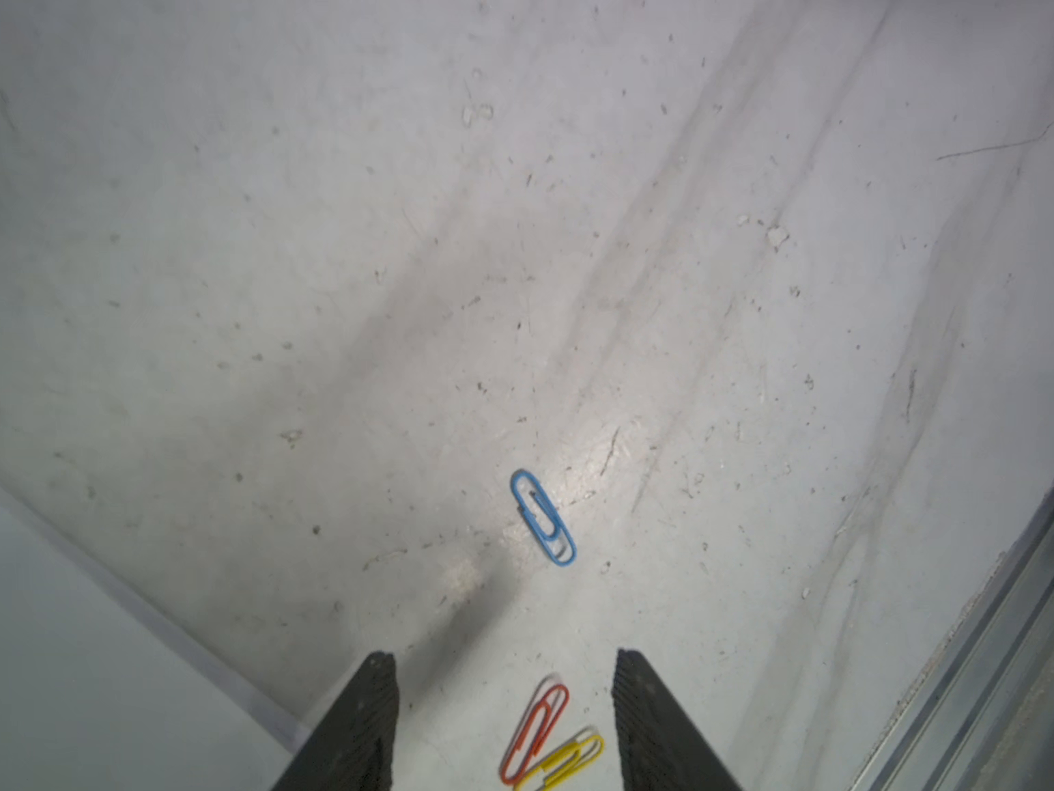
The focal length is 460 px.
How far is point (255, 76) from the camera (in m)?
0.09
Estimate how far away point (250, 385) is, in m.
0.10
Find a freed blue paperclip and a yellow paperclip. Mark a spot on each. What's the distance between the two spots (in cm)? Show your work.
Freed blue paperclip: pixel (563, 556), depth ≈ 12.5 cm
Yellow paperclip: pixel (577, 753), depth ≈ 13.0 cm
Offset in the image plane ≈ 5.3 cm
Depth offset = 13.0 - 12.5 = 0.5 cm
Total distance = sqrt(offset in the image plane^2 + depth offset^2) = sqrt(5.3^2 + 0.5^2) = 5.3 cm
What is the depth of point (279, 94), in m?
0.09
